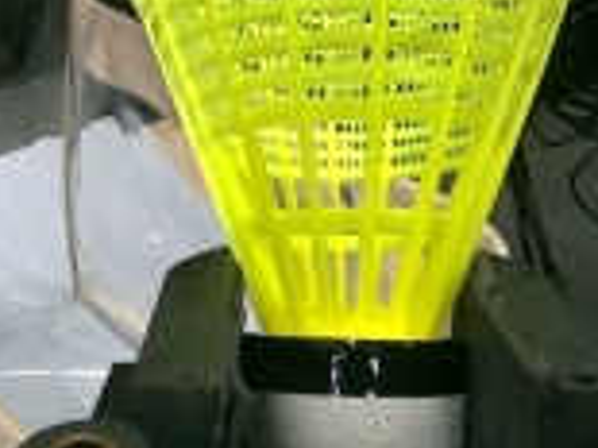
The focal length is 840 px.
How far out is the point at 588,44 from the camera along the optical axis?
1.832 metres

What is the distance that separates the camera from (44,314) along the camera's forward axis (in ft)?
1.348

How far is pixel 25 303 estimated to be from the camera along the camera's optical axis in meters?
0.414

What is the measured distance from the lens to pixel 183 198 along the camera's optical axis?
49.0 centimetres

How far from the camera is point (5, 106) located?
0.354 meters

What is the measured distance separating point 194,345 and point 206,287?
0.59 inches

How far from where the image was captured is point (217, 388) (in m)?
0.073

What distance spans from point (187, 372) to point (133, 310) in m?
0.354

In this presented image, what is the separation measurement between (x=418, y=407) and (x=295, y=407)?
0.51 inches

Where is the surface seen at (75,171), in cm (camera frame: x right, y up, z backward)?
(-10.0, 2.3, -37.5)

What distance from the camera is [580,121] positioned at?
1787mm

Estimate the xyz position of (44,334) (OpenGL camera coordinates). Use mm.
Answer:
(-123, -53, -401)

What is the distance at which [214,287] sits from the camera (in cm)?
9.5
